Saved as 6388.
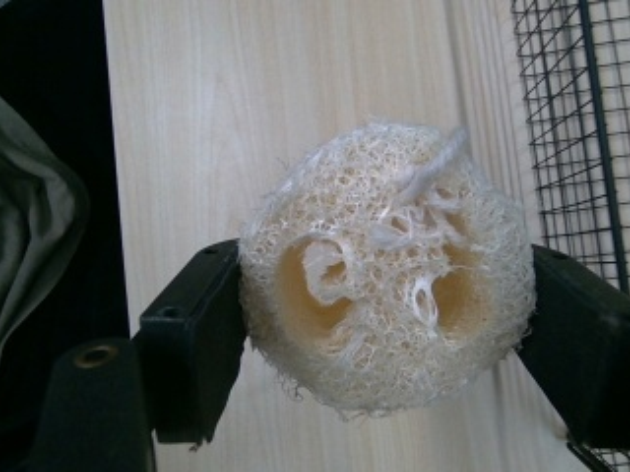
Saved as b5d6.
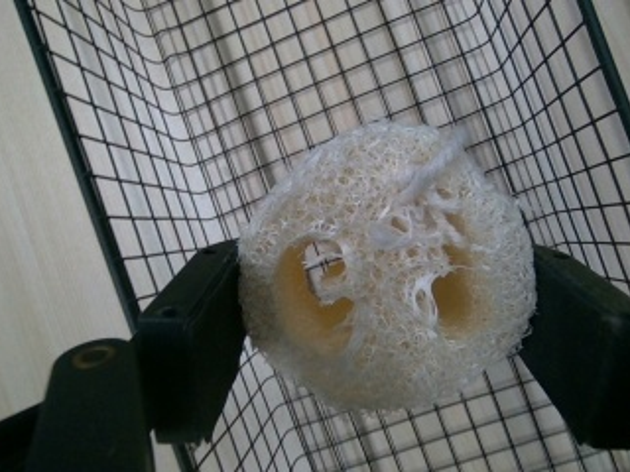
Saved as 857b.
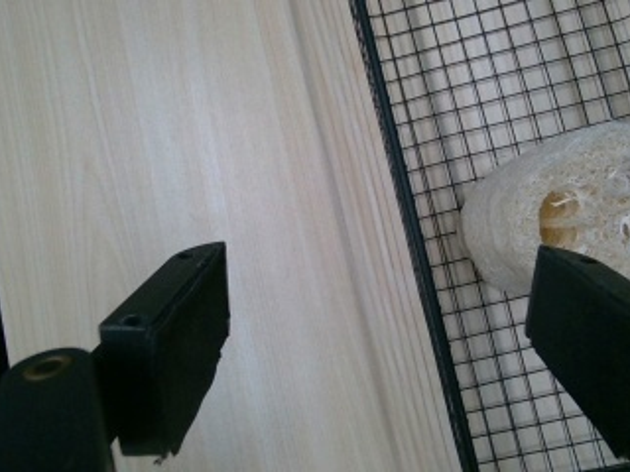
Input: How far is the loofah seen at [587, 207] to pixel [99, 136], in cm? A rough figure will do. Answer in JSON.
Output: {"value_cm": 26}
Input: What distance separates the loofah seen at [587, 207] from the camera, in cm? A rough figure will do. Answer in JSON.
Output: {"value_cm": 14}
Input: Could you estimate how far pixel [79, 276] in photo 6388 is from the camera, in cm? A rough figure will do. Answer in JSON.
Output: {"value_cm": 37}
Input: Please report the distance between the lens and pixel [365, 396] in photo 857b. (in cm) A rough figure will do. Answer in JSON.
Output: {"value_cm": 23}
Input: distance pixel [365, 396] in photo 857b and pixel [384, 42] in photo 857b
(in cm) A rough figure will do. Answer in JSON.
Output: {"value_cm": 20}
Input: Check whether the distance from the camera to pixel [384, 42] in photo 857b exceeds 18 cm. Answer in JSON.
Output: {"value": true}
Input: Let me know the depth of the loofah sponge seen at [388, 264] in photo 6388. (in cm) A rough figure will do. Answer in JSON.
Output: {"value_cm": 8}
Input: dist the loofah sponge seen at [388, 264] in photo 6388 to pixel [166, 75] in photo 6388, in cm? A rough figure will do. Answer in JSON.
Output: {"value_cm": 24}
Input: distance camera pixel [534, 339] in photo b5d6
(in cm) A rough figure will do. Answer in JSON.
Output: {"value_cm": 9}
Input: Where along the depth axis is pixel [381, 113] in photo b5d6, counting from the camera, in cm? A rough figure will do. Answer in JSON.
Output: {"value_cm": 19}
